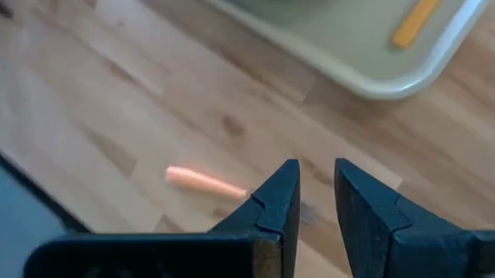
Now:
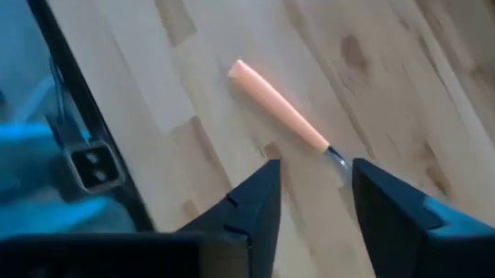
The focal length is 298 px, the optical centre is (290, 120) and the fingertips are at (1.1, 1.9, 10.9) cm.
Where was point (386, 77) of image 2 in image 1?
[258, 129]
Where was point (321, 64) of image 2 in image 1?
[217, 143]
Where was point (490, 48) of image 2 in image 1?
[306, 81]
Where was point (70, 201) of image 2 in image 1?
out of view
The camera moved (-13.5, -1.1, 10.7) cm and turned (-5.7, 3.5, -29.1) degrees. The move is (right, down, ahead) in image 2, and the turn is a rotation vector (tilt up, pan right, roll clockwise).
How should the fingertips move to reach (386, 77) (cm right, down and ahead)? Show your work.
Match in image 1: (258, 129)
Lens distortion: small
With the camera's turn undone = (258, 129) rotated by (5.7, -3.5, 29.1) degrees = (247, 79)
Disparity in x = 247 - 386 = -139 px
Pixels from centre = 247 - 290 = -43 px
Depth = (focal length * move right - pixels from centre * move ahead) / disparity = (298 * (-13.5) - (-43) * 10.7) / (-139) = (-4023 - (-460.1)) / (-139) = -3562.9 / (-139) = 25.6 cm
Right of the camera = (x - centre x) * depth / focal length = (386 - 290) * 25.6 / 298 = 8.2 cm
Down from the camera = (y - centre y) * depth / focal length = (77 - 120) * 25.6 / 298 = -3.7 cm
Offset = (right, down, depth) - fingertips = (8.2, -3.7, 25.6) - (1.1, 1.9, 10.9) = (7.1, -5.6, 14.7) cm
Between the fingers? no
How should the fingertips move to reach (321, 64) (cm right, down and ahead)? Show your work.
Match in image 1: (217, 143)
Lens distortion: small
With the camera's turn undone = (217, 143) rotated by (5.7, -3.5, 29.1) degrees = (203, 71)
Disparity in x = 203 - 321 = -118 px
Pixels from centre = 203 - 290 = -87 px
Depth = (focal length * move right - pixels from centre * move ahead) / disparity = (298 * (-13.5) - (-87) * 10.7) / (-118) = (-4023 - (-930.9)) / (-118) = -3092.1 / (-118) = 26.2 cm
Right of the camera = (x - centre x) * depth / focal length = (321 - 290) * 26.2 / 298 = 2.7 cm
Down from the camera = (y - centre y) * depth / focal length = (64 - 120) * 26.2 / 298 = -4.9 cm
Offset = (right, down, depth) - fingertips = (2.7, -4.9, 26.2) - (1.1, 1.9, 10.9) = (1.6, -6.8, 15.3) cm
Between the fingers? no
